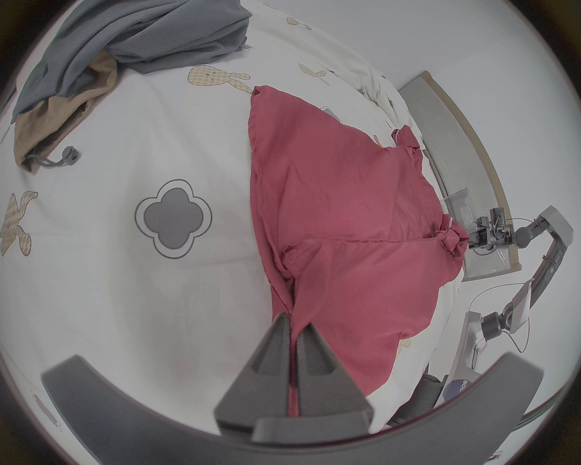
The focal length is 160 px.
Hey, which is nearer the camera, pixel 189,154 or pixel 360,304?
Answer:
pixel 189,154
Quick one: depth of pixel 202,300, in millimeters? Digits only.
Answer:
80
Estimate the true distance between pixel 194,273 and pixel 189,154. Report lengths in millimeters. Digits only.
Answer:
84
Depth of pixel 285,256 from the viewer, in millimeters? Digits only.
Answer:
113
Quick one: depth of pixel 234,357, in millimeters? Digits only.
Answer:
78
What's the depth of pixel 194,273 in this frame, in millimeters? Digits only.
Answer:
82
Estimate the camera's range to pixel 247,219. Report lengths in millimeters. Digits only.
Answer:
107
